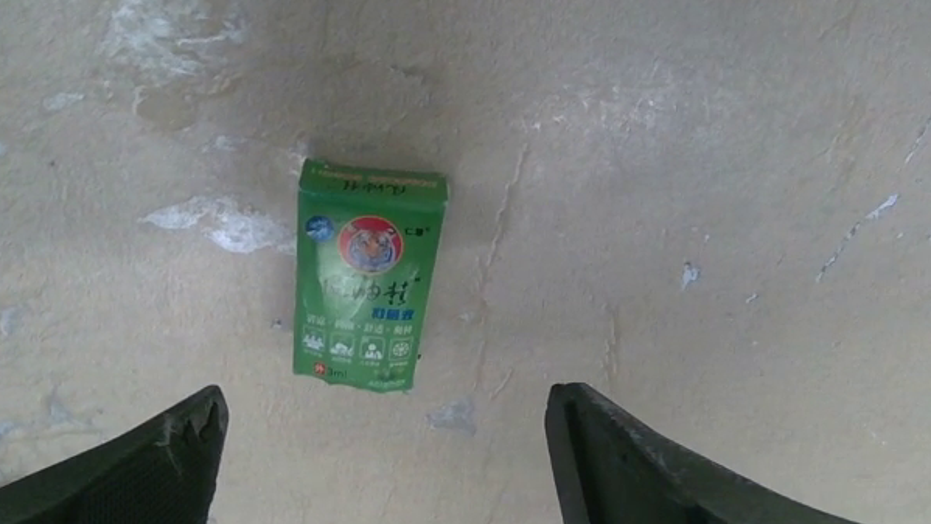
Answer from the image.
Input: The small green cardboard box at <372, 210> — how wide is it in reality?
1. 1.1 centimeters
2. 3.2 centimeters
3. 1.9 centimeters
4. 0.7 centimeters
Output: 2. 3.2 centimeters
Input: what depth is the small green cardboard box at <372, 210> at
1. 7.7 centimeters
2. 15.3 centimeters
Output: 2. 15.3 centimeters
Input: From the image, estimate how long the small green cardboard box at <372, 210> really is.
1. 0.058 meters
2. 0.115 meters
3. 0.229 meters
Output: 1. 0.058 meters
